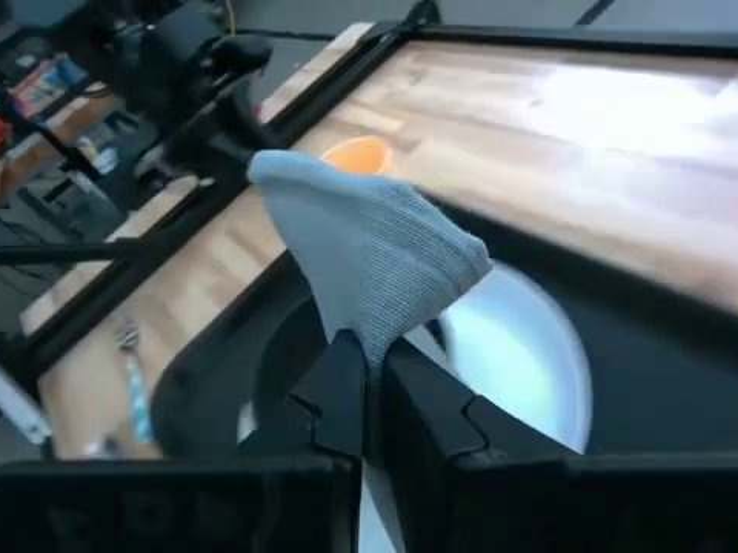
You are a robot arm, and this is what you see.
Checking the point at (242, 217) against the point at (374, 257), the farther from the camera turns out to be the point at (242, 217).
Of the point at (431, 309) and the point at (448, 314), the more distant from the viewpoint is the point at (448, 314).
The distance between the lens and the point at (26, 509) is 32 mm.
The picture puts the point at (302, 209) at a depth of 116 mm.
